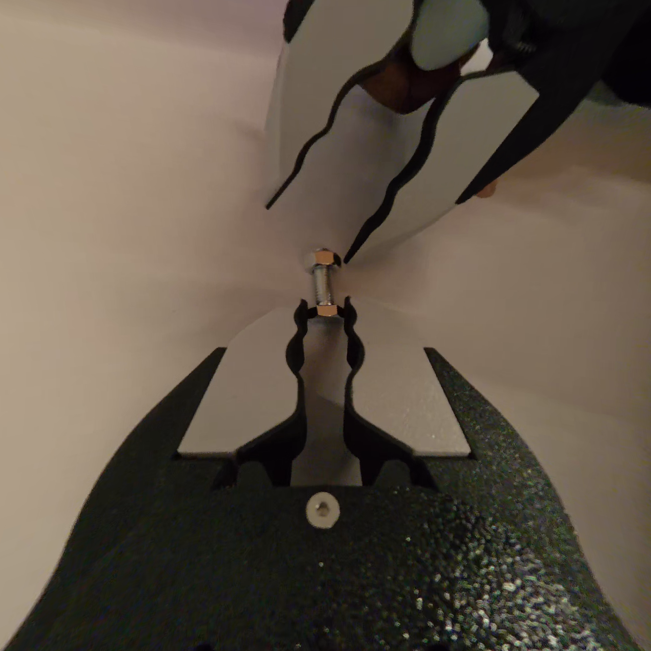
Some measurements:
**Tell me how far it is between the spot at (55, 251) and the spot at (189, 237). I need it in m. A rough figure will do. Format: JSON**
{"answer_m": 0.07}

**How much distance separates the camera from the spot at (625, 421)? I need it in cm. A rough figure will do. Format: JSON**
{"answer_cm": 15}

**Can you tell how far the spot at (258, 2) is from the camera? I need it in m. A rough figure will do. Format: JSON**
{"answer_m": 0.18}

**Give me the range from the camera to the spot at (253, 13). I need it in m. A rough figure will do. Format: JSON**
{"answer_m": 0.18}

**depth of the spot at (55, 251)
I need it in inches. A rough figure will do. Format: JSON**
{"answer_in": 5}

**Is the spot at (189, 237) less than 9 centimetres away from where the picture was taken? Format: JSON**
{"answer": false}

